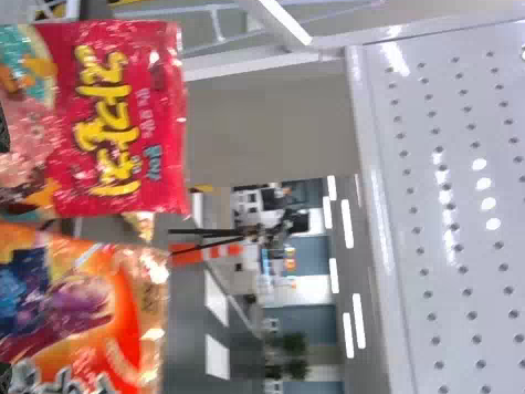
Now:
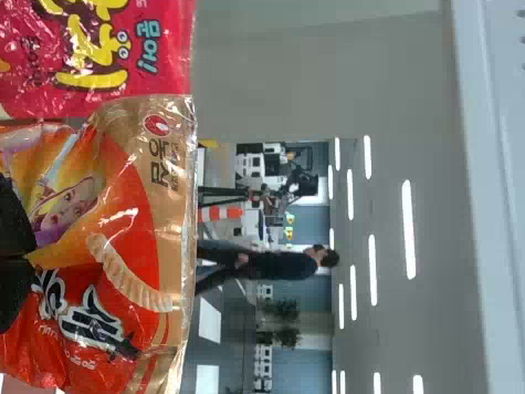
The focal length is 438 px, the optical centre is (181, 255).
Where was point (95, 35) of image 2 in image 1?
[117, 160]
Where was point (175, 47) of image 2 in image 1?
[172, 160]
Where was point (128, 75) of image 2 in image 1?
[140, 184]
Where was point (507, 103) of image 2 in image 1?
[395, 197]
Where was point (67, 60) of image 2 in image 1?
[98, 178]
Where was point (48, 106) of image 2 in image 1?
[85, 209]
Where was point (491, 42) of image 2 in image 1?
[383, 156]
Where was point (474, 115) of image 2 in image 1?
[375, 206]
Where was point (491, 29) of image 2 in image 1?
[382, 147]
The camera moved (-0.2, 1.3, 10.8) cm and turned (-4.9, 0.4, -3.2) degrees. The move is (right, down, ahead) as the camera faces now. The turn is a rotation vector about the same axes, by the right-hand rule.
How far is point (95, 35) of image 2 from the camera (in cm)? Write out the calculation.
In image 1: (117, 160)
Lens distortion: small
Corrected for the turn = (117, 160) rotated by (4.9, -0.4, 3.2) degrees = (119, 116)
Shift in y = 116 − 35 = 81 px
Pixels from centre = 116 − 255 = -139 px
Depth = (focal length × move down − pixels from centre × move ahead) / shift = (438 × 1.3 − (-139) × 10.8) / 81 = (569.4 − (-1501.2)) / 81 = 2070.6 / 81 = 25.6 cm
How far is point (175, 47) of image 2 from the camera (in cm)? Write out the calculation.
In image 1: (172, 160)
Lens distortion: small
Corrected for the turn = (172, 160) rotated by (4.9, -0.4, 3.2) degrees = (175, 119)
Shift in y = 119 − 47 = 72 px
Pixels from centre = 119 − 255 = -136 px
Depth = (focal length × move down − pixels from centre × move ahead) / shift = (438 × 1.3 − (-136) × 10.8) / 72 = (569.4 − (-1468.8)) / 72 = 2038.2 / 72 = 28.3 cm
